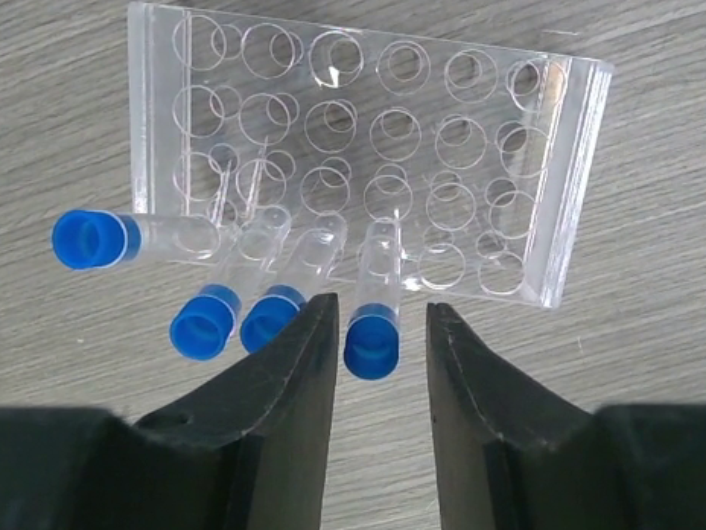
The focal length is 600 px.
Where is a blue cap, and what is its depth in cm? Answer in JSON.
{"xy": [200, 331], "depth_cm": 13.2}
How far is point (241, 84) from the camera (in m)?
0.20
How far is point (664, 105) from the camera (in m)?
0.20
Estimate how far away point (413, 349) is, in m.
0.23
